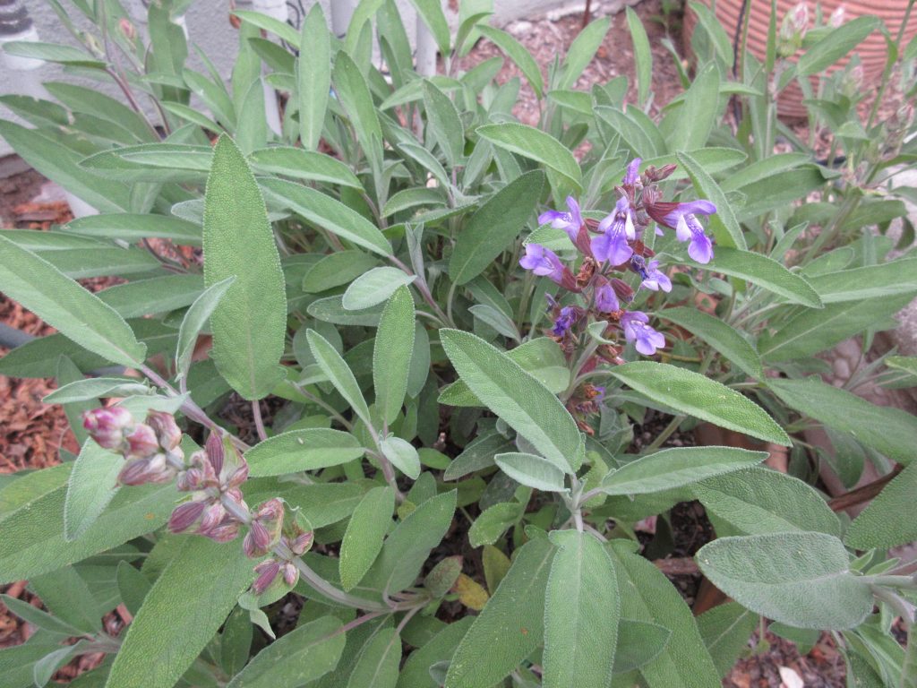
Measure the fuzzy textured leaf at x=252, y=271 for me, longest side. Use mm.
around 88 mm
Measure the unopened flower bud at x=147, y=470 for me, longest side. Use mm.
around 14 mm
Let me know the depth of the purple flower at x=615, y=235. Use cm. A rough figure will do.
around 26 cm
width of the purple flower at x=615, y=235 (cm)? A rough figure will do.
around 1 cm
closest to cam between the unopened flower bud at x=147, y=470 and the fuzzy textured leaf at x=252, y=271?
the unopened flower bud
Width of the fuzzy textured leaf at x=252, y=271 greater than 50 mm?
no
